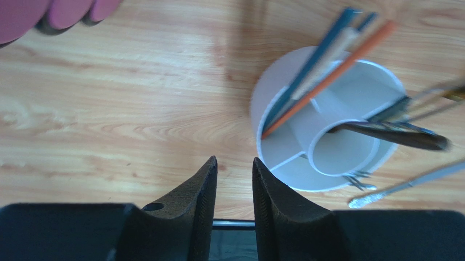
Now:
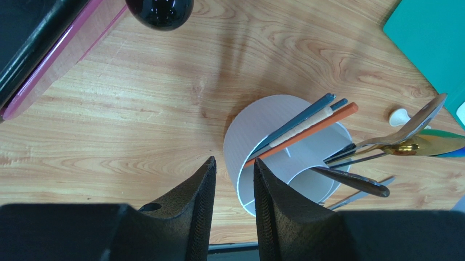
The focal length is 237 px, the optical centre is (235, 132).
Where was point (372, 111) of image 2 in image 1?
[447, 64]
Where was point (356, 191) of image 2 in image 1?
[426, 171]
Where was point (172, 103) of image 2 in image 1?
[195, 66]
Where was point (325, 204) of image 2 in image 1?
[382, 185]
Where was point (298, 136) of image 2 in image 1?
[323, 82]
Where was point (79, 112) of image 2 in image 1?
[110, 79]
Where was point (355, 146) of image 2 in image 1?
[410, 98]
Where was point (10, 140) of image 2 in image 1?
[60, 107]
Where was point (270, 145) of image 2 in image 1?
[292, 97]
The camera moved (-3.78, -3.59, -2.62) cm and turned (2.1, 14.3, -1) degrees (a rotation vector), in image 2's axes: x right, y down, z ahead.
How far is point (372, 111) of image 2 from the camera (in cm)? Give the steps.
Match in image 1: (447, 64)
Lens distortion: small
Corrected for the turn = (447, 64) rotated by (-2.1, -14.3, 1) degrees = (358, 86)
Disparity in y = 86 - 111 = -25 px
Pixels from centre = 86 - 132 = -46 px
Depth = (focal length * move down - pixels from centre * move ahead) / disparity = (237 * (-3.59) - (-46) * (-2.62)) / (-25) = (-850.83 - 120.52) / (-25) = -971.35 / (-25) = 38.9 cm
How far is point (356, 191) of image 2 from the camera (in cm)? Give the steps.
Match in image 1: (426, 171)
Lens distortion: small
Corrected for the turn = (426, 171) rotated by (-2.1, -14.3, 1) degrees = (344, 176)
Disparity in y = 176 - 191 = -15 px
Pixels from centre = 176 - 132 = 44 px
Depth = (focal length * move down - pixels from centre * move ahead) / disparity = (237 * (-3.59) - 44 * (-2.62)) / (-15) = (-850.83 - (-115.28)) / (-15) = -735.55 / (-15) = 49.0 cm
